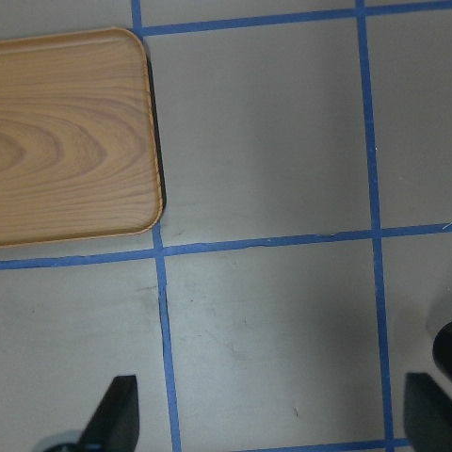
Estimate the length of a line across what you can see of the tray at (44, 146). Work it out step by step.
Actual size ≈ 22.1 cm
Edge pixels: (27, 39), (47, 240)
Size in the image = √((47 − 27)² + (240 − 39)²) = 202 px
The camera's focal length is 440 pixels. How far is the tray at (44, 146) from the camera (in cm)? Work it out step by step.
Depth = focal length × actual size / size in the image = 440 × 22.1 / 202 = 48.1 cm
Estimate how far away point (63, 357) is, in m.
0.494
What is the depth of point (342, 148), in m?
0.478
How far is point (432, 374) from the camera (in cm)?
49.0
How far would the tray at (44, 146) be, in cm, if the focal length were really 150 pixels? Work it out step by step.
Depth = focal length × actual size / size in the image = 150 × 22.1 / 202 = 16.4 cm
